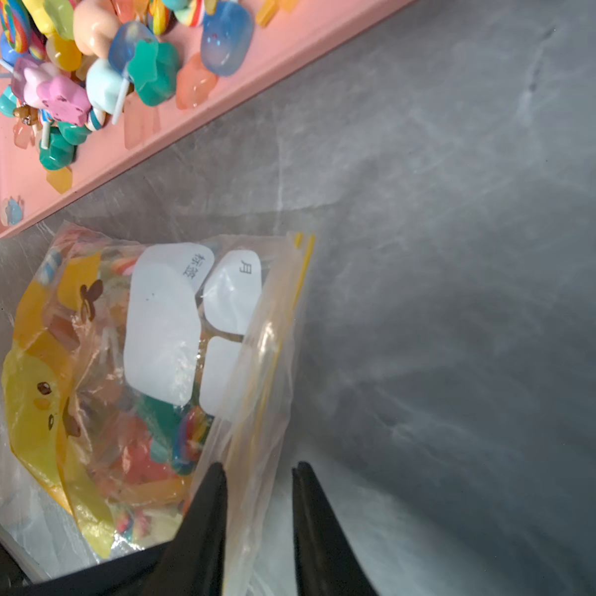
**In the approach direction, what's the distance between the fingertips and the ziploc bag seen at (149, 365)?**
4.1 centimetres

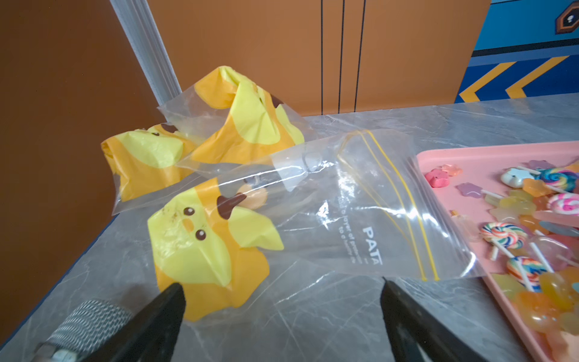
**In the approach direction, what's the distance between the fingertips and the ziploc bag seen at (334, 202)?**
4.2 centimetres

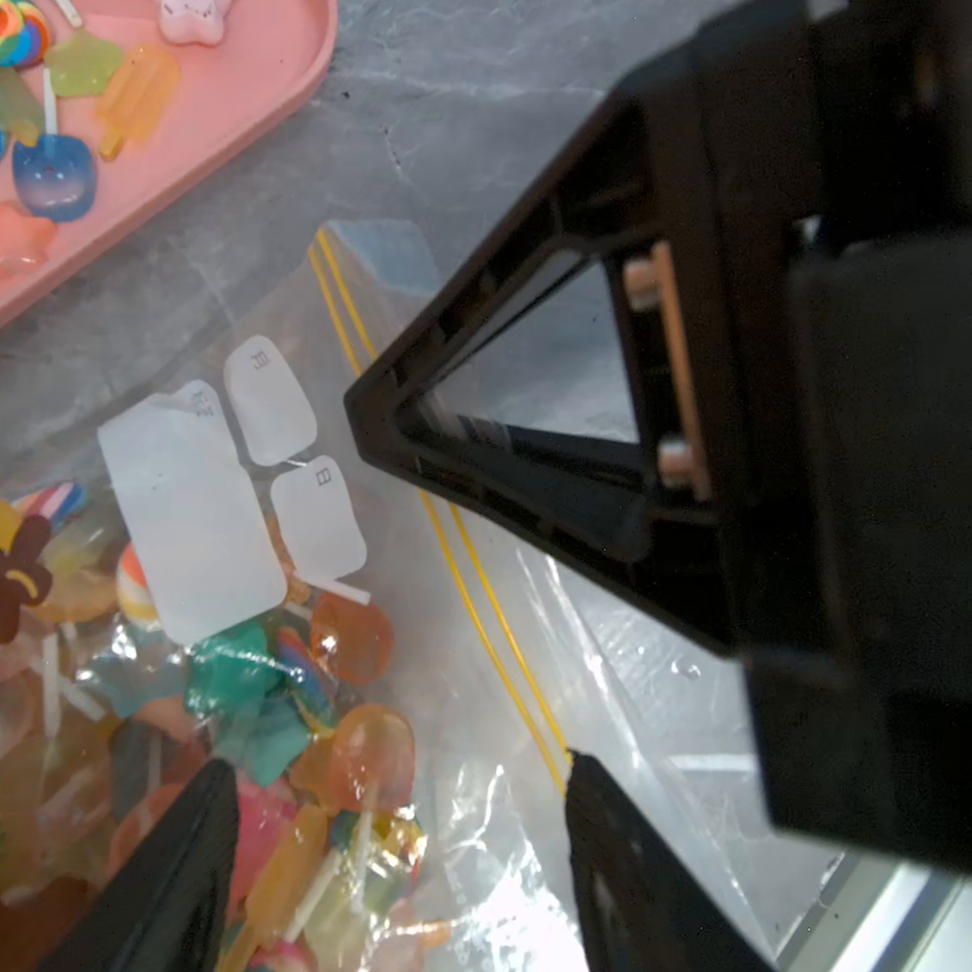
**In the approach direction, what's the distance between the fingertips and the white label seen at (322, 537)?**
5.7 centimetres

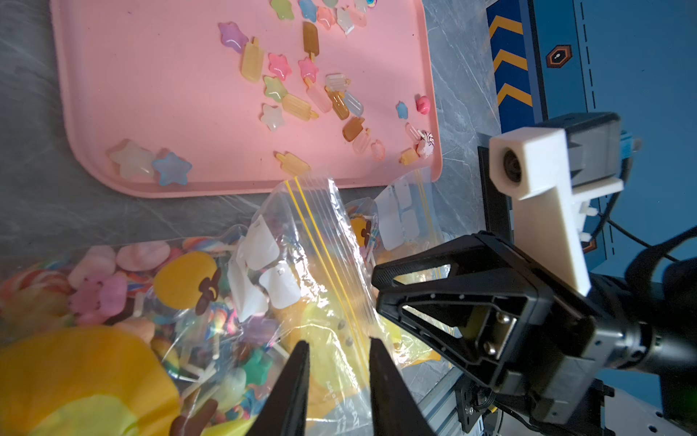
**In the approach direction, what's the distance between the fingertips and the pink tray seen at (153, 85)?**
11.5 centimetres

